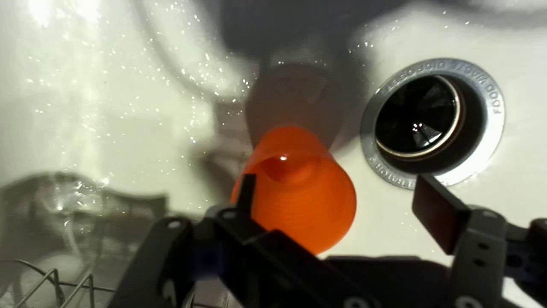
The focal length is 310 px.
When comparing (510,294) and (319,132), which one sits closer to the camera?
(319,132)

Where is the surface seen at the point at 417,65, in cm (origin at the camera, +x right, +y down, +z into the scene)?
(10.8, -6.8, 23.8)

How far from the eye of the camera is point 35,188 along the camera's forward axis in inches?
10.32

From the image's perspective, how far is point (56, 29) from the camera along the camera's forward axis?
22.5 centimetres

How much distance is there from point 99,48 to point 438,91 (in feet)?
0.873

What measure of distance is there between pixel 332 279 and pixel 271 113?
190 mm

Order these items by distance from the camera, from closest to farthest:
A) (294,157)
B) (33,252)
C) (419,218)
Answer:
(419,218) → (294,157) → (33,252)

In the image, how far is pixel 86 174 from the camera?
27.0 centimetres

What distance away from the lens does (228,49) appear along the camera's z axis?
0.234m

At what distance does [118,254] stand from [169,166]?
0.103m

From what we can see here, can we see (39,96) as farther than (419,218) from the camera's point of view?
Yes

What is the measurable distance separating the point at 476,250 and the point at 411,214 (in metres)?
0.211

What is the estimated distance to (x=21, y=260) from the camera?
0.274 m

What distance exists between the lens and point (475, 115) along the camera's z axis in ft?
0.853

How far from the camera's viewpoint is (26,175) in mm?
254

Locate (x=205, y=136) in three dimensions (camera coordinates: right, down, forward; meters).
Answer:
(-0.058, -0.015, 0.260)

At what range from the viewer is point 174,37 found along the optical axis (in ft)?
0.755

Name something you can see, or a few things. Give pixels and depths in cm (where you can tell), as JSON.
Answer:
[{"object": "drain", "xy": [416, 117], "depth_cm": 26.6}, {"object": "cup", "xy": [305, 205]}]
